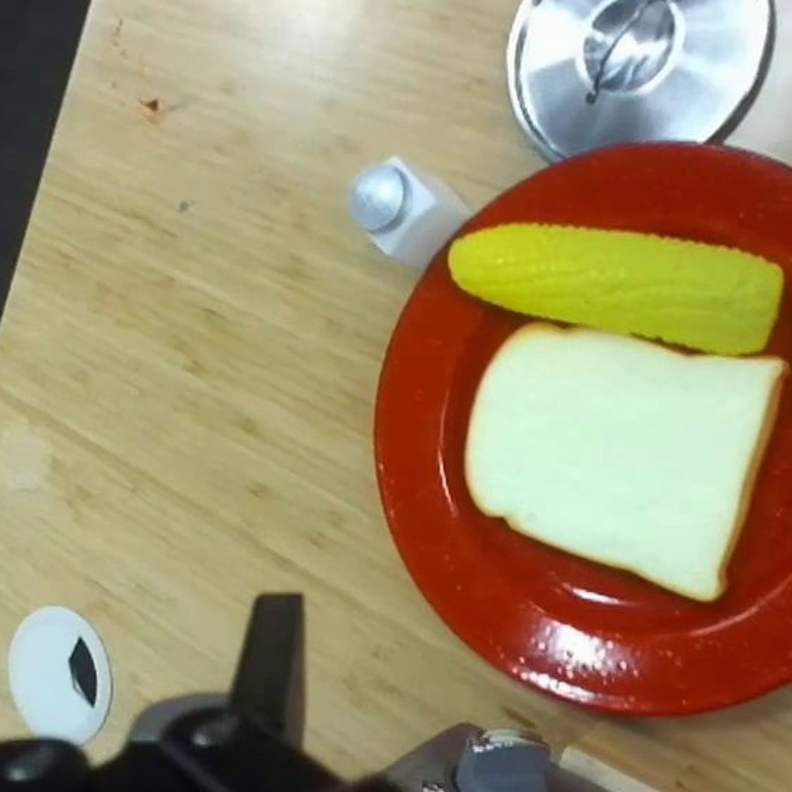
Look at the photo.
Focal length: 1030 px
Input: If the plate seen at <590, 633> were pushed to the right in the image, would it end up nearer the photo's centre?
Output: No
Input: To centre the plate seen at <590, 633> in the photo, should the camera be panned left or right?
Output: Right
